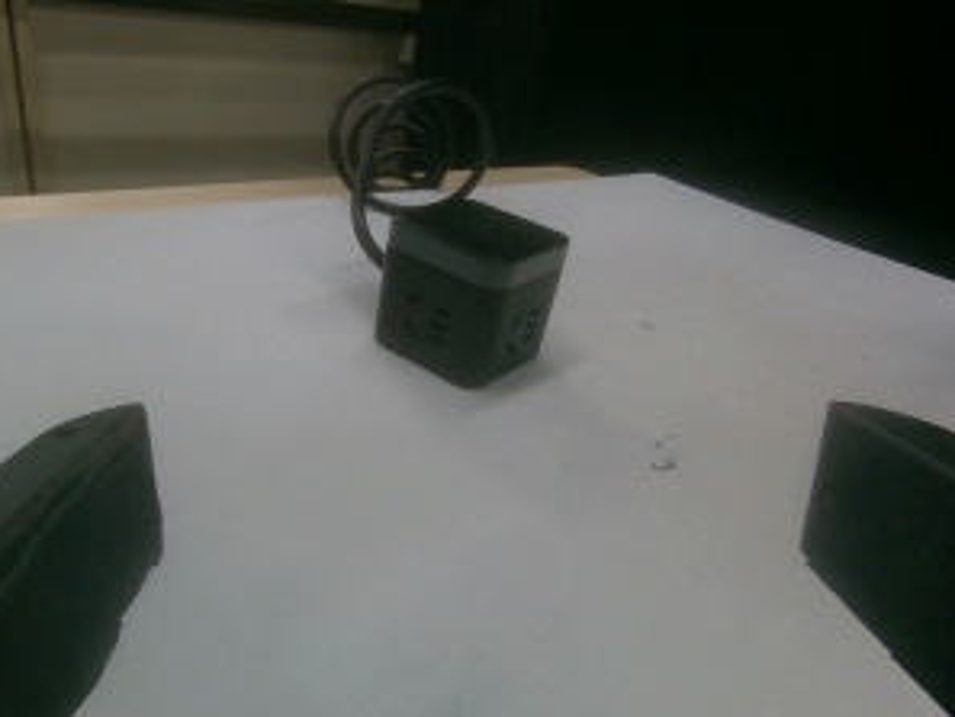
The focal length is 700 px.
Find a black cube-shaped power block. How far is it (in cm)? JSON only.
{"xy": [474, 262], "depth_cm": 26.1}
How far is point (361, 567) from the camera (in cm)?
19.7
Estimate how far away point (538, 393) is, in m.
0.292
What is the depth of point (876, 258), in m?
0.551
